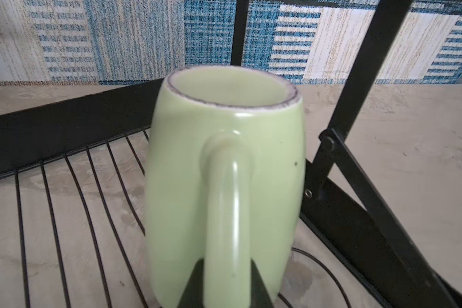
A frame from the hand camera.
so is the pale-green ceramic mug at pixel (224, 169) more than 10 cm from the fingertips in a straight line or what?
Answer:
No
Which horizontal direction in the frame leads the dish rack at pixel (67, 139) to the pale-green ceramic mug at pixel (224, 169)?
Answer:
right
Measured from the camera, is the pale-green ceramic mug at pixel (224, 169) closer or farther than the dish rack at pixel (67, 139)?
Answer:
closer
